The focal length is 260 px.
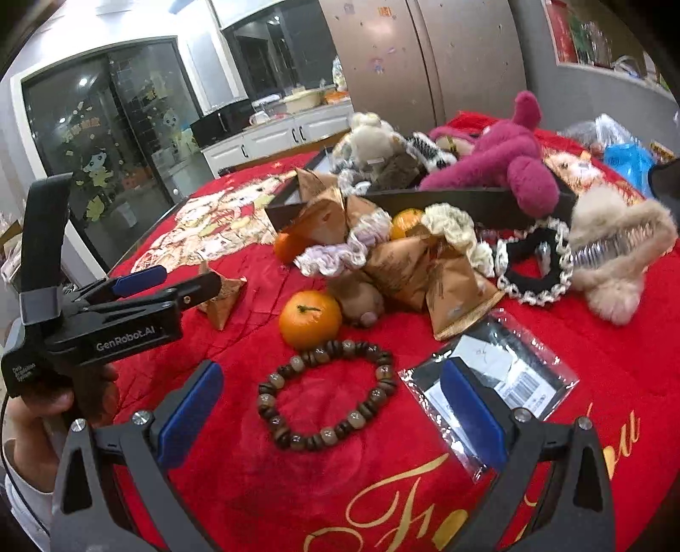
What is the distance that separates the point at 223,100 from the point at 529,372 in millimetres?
2620

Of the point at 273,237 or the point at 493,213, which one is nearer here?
the point at 493,213

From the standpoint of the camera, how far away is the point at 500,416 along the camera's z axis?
0.06 meters

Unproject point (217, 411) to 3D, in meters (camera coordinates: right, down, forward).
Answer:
(-0.075, 0.084, 0.145)

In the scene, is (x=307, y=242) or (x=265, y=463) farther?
(x=307, y=242)

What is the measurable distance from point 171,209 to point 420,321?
752 mm

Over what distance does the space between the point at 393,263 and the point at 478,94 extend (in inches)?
50.20

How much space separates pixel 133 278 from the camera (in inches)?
7.30

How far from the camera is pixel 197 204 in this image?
0.50m

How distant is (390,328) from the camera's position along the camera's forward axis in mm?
160

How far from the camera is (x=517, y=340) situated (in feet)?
0.40

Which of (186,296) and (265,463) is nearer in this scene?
(265,463)

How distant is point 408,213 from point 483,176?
0.08 metres

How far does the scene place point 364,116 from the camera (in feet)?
0.85

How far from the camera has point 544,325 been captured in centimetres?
12.2

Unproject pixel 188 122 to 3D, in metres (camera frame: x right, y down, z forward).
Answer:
(-1.312, -1.474, 1.776)

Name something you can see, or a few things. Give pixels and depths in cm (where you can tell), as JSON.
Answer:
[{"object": "tangerine", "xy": [310, 319], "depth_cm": 15.5}, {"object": "card", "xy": [497, 374], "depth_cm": 11.1}, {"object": "packet", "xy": [221, 301]}, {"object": "brown bead bracelet", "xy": [384, 374]}, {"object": "fluffy hair clip", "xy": [612, 254]}]

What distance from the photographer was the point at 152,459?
0.04 metres
